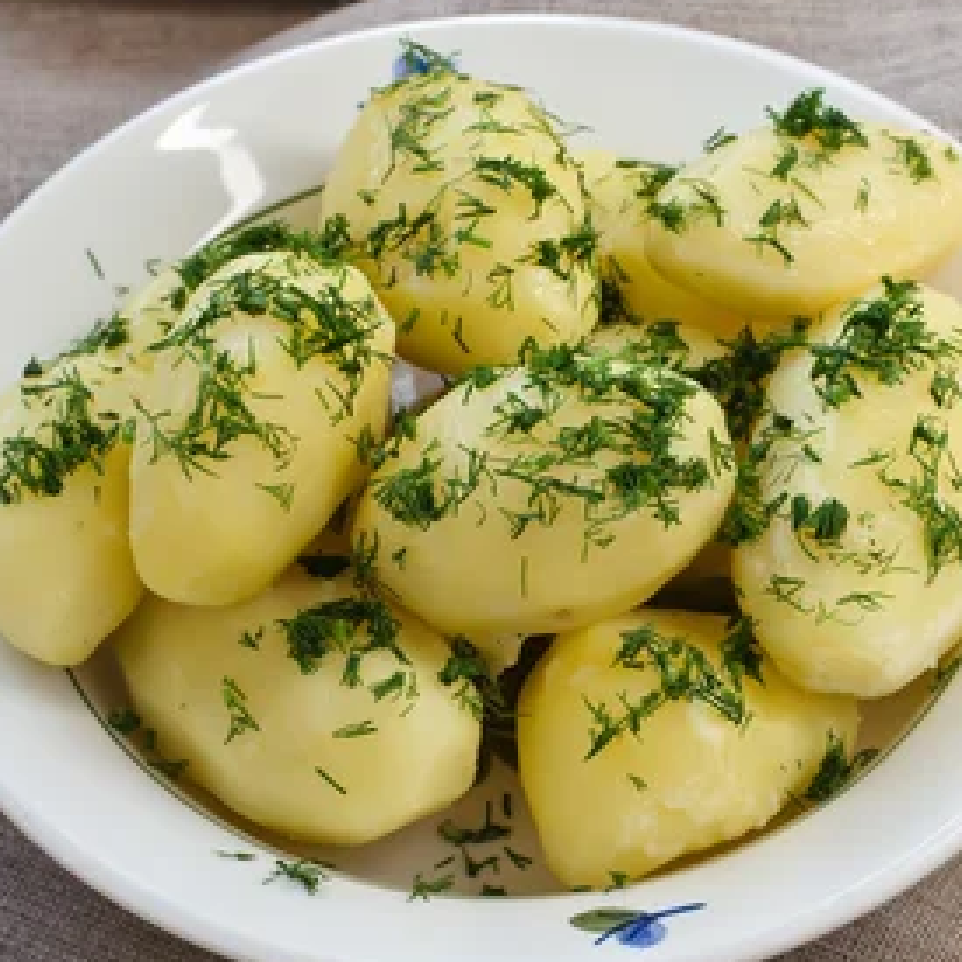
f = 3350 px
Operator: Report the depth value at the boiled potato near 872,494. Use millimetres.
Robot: 539 millimeters
